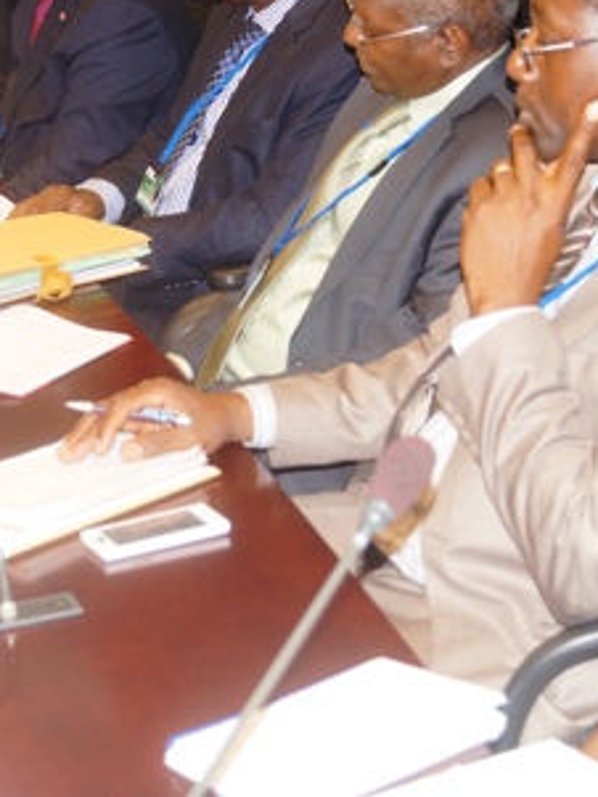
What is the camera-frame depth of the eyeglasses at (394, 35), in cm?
244.7
